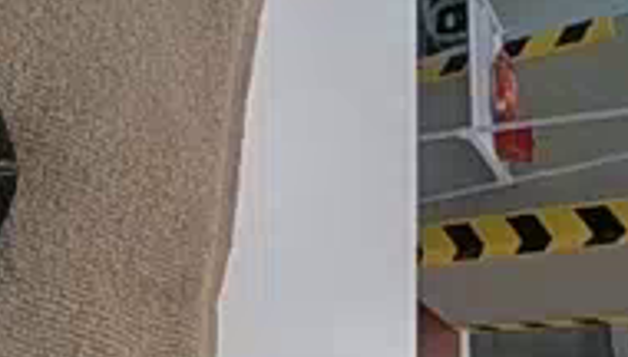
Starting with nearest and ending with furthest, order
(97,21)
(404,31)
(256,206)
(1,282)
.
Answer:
(1,282)
(97,21)
(256,206)
(404,31)

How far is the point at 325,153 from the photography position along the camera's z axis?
1.310ft

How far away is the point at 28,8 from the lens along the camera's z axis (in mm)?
236

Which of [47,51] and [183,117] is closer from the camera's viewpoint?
[47,51]

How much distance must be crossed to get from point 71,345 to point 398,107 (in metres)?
0.32

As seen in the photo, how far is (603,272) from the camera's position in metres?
2.23

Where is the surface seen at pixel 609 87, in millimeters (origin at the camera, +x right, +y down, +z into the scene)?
(857, -267, 2167)

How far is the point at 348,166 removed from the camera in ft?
1.38

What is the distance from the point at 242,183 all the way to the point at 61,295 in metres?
0.11

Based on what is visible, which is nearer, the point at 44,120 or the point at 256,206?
the point at 44,120

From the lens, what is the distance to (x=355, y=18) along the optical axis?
0.47m

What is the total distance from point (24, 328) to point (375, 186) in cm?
26.5

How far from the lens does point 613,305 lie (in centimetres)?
247.7

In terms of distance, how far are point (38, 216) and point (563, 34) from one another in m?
2.32

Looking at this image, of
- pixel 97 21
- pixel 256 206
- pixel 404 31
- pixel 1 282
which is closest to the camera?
pixel 1 282

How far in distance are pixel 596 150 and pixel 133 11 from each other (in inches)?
79.01

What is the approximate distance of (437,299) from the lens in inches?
102.19

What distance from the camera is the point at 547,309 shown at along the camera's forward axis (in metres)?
2.57

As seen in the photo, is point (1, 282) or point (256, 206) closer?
point (1, 282)

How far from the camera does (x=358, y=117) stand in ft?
1.46

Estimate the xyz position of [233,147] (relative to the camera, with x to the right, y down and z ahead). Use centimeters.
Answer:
(-3.6, -1.4, 31.2)

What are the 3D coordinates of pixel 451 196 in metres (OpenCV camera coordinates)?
(0.411, 0.054, 2.231)

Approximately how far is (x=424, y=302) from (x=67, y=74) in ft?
8.15
